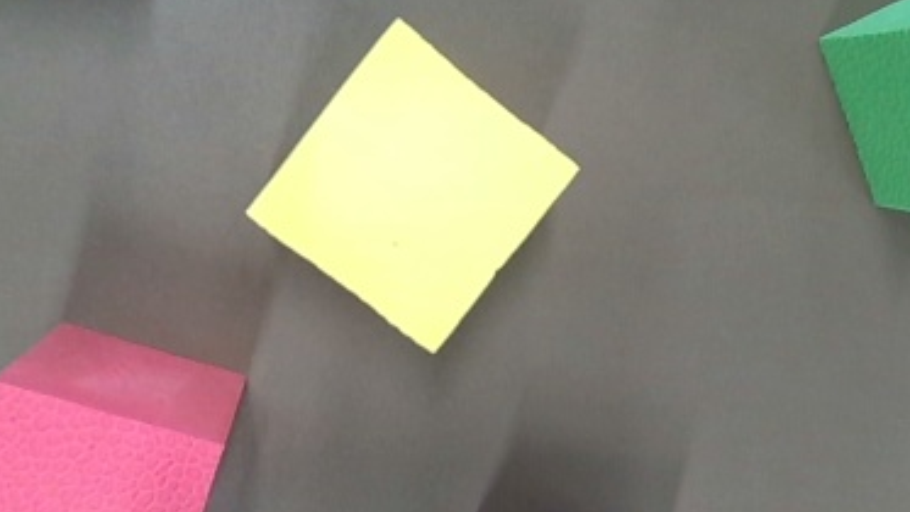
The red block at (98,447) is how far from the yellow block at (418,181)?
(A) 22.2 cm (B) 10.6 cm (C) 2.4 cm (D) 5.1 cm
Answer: (B)
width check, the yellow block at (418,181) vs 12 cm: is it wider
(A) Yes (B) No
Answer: (B)
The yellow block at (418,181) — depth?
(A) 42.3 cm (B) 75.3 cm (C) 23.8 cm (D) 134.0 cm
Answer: (C)
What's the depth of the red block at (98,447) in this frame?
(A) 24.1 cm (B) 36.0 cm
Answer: (A)
